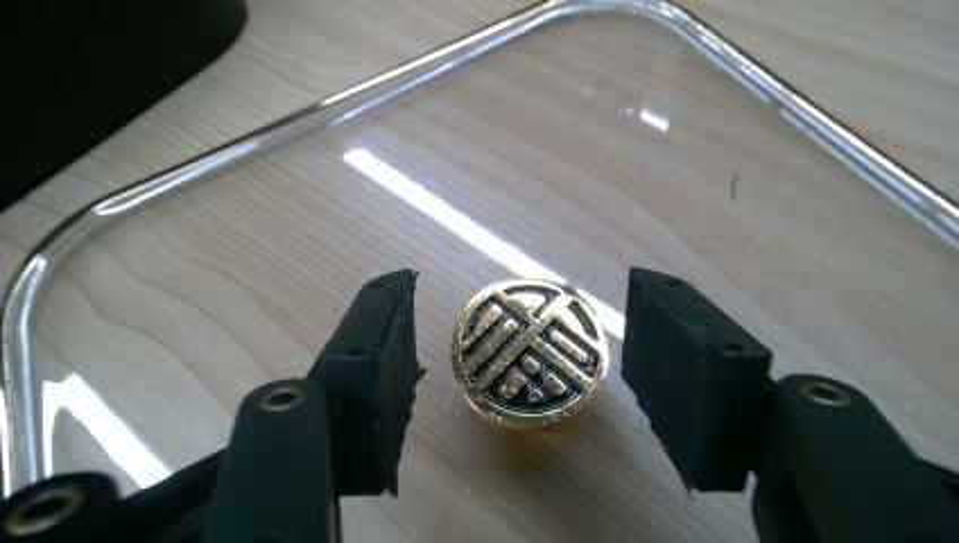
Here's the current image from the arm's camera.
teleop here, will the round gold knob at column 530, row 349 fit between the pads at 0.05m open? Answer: yes
